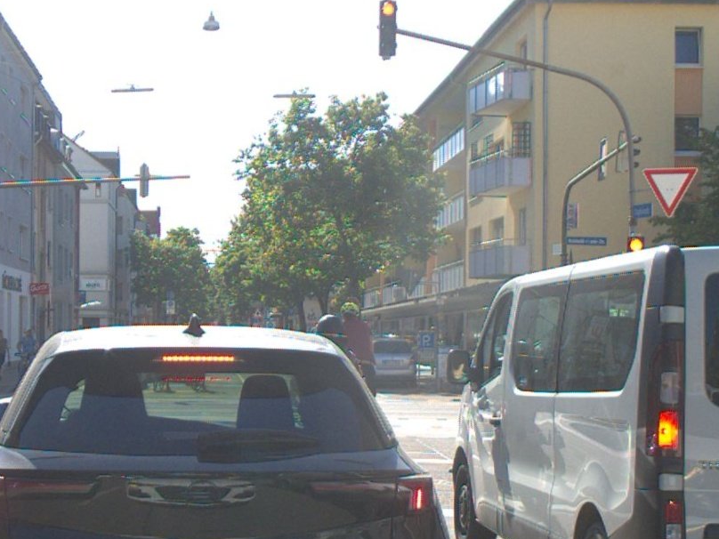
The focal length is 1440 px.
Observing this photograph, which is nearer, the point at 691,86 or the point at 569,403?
the point at 569,403

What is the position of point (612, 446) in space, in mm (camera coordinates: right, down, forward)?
(1213, 813, 7031)

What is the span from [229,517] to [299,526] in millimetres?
222

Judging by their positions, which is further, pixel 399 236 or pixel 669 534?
pixel 399 236

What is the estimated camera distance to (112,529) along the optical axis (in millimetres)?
4395

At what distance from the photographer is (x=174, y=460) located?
4.56 m

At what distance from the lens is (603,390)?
7.17 meters

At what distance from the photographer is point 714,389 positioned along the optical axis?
20.9 feet

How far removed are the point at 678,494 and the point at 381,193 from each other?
154 feet

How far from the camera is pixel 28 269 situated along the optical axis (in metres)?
61.1

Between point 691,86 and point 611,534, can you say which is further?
point 691,86

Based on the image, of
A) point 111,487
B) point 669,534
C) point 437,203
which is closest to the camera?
point 111,487

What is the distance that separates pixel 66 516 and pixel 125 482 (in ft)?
0.94

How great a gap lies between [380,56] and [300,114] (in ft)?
112

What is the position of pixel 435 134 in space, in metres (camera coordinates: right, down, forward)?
(3.59, -6.10, 69.32)

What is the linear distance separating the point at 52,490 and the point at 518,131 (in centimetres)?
4753

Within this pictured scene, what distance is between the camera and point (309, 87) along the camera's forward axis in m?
57.1

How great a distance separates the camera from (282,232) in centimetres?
6086

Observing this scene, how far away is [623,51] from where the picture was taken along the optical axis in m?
48.5

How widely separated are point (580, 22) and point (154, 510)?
149ft

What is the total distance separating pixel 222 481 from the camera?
14.7 ft

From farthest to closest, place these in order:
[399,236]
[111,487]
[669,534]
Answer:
[399,236]
[669,534]
[111,487]

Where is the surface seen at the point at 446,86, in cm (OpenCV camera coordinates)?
(376, -760, 6372)
